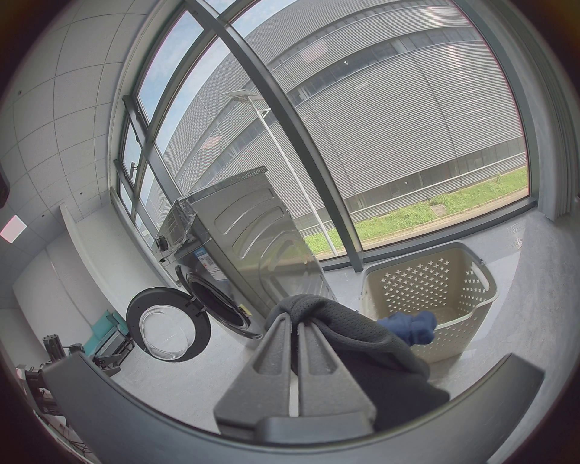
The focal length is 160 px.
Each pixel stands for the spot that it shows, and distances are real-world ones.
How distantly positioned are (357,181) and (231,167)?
90.9cm

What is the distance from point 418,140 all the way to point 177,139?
6.308 feet

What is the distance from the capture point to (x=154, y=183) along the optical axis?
5.550 feet

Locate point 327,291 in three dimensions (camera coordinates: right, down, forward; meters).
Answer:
(0.187, 0.300, 0.750)

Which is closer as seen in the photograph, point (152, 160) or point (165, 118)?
point (165, 118)

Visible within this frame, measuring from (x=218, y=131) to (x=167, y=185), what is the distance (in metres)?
0.958

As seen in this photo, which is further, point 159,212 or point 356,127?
point 159,212

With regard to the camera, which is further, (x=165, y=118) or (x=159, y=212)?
(x=159, y=212)

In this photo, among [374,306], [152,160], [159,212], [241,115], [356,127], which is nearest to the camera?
[374,306]

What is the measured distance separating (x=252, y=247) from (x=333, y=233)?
74.9 cm

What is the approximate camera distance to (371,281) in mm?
506

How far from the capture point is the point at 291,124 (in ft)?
2.272

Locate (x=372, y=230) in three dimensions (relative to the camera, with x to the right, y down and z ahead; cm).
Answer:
(55.6, -0.4, 97.7)

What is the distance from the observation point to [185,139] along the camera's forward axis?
1.163 metres

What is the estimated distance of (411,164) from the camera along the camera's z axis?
68.6 centimetres

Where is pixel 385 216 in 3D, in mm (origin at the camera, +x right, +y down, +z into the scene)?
(604, -95, 898)

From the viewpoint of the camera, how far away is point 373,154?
74.8cm

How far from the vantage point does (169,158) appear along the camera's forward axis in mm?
1366

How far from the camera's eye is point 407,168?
70.8cm

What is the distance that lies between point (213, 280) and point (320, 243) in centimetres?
88.6

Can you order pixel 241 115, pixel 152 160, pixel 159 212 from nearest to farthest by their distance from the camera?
pixel 241 115 → pixel 152 160 → pixel 159 212

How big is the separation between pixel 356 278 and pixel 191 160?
1698mm

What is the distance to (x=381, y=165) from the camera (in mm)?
762
